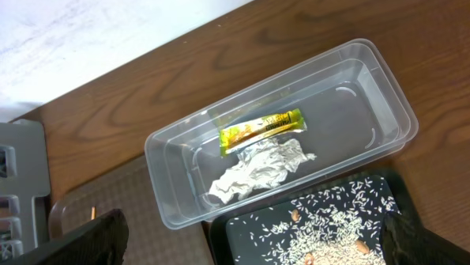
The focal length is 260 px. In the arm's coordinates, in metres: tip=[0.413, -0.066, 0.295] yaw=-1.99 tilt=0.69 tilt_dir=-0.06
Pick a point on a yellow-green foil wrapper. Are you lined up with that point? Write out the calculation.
Yellow-green foil wrapper: pixel (245, 133)
Where the gripper would land if lowered straight down: (307, 204)
Error right in the image ≈ -0.088 m
Error up in the image ≈ 0.106 m
Image right, in the arm's axes = (cos(yaw), sin(yaw)) = (cos(-1.99), sin(-1.99)) = (-0.407, -0.913)
Image up, in the arm's axes = (-sin(yaw), cos(yaw)) = (0.913, -0.407)
Move = error right × image right + error up × image up = -0.088 × (-0.407, -0.913) + 0.106 × (0.913, -0.407) = (0.133, 0.037) m
New position = tip + move = (0.413, -0.066) + (0.133, 0.037) = (0.546, -0.029) m
Length of the move = √(0.133² + 0.037²) = 0.138 m
Lined up (within 0.02 m)? 0.138 ≥ 0.02, so no
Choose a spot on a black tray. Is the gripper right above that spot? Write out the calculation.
Black tray: pixel (271, 211)
Where the gripper would land if lowered straight down: (307, 204)
Error right in the image ≈ -0.054 m
Error up in the image ≈ -0.011 m
Image right, in the arm's axes = (cos(yaw), sin(yaw)) = (cos(-1.99), sin(-1.99)) = (-0.407, -0.913)
Image up, in the arm's axes = (-sin(yaw), cos(yaw)) = (0.913, -0.407)
Move = error right × image right + error up × image up = -0.054 × (-0.407, -0.913) + (-0.011) × (0.913, -0.407) = (0.012, 0.054) m
New position = tip + move = (0.413, -0.066) + (0.012, 0.054) = (0.425, -0.012) m
Length of the move = √(0.012² + 0.054²) = 0.055 m
Lined up (within 0.02 m)? 0.055 ≥ 0.02, so no
